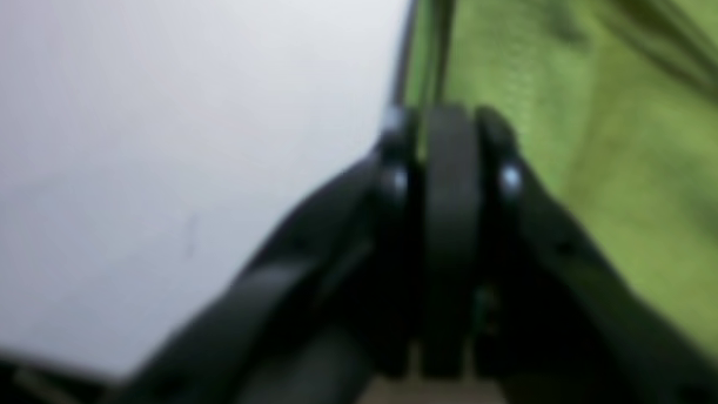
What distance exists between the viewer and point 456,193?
94 millimetres

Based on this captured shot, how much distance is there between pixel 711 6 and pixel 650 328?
4.94 inches

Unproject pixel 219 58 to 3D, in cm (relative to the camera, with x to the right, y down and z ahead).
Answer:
(-3.0, -3.2, 14.5)

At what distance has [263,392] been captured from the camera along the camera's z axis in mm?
70

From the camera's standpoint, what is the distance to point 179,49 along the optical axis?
145 millimetres

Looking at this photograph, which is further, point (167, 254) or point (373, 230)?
point (167, 254)

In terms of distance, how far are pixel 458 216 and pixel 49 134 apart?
0.093 metres

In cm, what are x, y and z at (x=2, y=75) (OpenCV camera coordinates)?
(-7.3, -2.6, 14.1)

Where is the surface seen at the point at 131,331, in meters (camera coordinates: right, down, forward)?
(-0.047, 0.027, 0.140)

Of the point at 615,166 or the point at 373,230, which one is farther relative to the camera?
the point at 615,166

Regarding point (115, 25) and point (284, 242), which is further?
point (115, 25)

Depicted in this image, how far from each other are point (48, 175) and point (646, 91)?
13.6cm

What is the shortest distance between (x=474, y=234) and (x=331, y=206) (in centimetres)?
2.1

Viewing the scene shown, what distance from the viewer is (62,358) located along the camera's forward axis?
0.139 metres

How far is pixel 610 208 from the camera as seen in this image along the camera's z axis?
146 millimetres

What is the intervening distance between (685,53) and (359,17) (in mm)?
81

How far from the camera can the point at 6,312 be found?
138 millimetres

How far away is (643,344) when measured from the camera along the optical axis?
6.6 cm

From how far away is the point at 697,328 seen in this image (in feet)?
0.478

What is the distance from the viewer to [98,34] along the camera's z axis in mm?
143

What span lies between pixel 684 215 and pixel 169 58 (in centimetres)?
12.5
